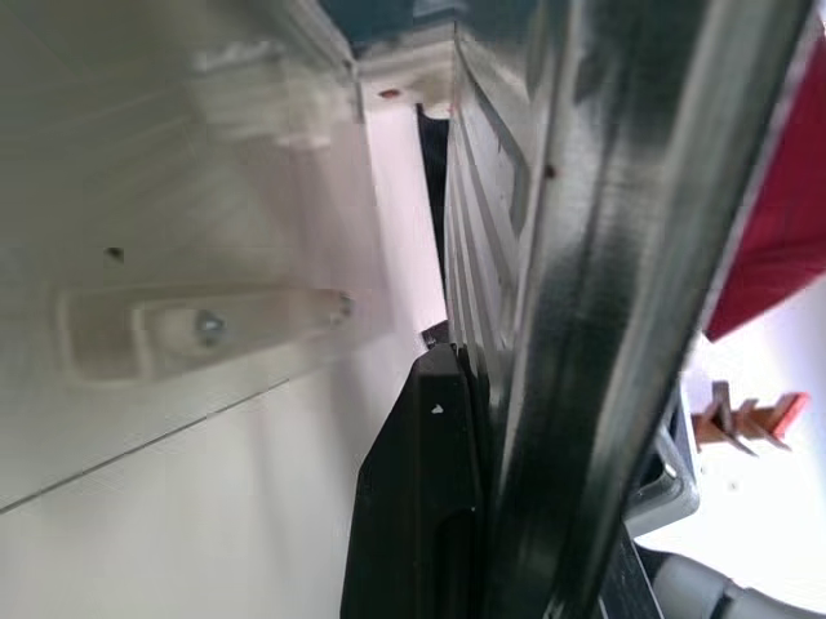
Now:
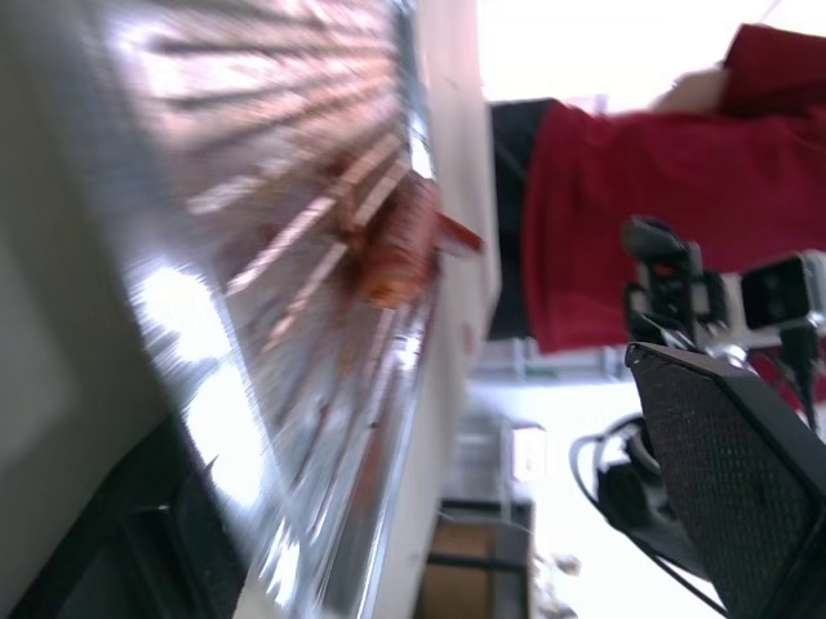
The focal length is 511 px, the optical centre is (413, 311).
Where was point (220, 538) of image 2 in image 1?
on the gripper
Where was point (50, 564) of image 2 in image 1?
on the gripper
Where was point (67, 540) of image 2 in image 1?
on the gripper
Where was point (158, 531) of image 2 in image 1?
on the gripper
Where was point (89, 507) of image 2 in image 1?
on the gripper
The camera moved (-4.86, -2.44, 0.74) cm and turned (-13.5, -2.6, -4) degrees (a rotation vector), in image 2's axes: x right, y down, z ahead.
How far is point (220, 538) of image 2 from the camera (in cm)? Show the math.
Same point in image 1: it moves with the camera, so can't triangulate
Estimated depth ≈ 7.0 cm
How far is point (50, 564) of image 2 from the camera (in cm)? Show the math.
Same point in image 1: it moves with the camera, so can't triangulate
Estimated depth ≈ 5.5 cm
